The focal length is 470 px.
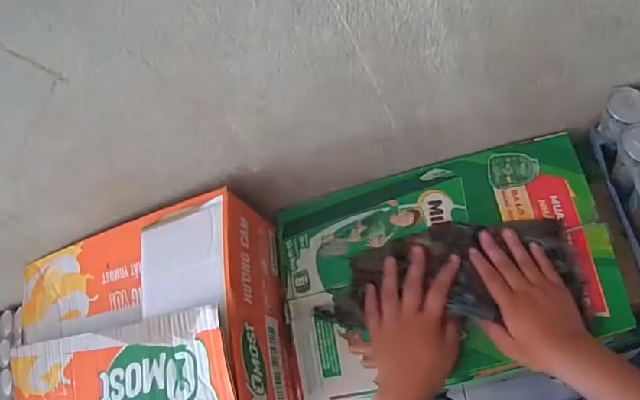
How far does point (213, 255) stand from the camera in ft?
1.60

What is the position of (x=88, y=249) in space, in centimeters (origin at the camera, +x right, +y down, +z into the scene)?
(-32.1, 5.6, 58.5)

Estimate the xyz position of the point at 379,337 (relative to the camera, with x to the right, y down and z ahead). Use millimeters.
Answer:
(60, 145, 479)

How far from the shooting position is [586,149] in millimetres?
551

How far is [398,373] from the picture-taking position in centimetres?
43.8

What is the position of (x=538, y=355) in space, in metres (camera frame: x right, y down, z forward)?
(0.208, 0.150, 0.399)

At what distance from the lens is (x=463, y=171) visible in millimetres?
555

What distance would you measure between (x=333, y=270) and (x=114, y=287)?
29.0 cm

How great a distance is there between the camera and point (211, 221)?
50.7 centimetres

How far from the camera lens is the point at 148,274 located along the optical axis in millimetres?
513

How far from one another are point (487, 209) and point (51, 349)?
0.59 meters

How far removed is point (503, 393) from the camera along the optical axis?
3.091 ft

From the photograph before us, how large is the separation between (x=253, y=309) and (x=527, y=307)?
291 millimetres

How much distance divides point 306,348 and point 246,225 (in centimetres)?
15.9

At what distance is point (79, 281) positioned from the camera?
23.02 inches

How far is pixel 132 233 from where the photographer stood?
22.09 inches
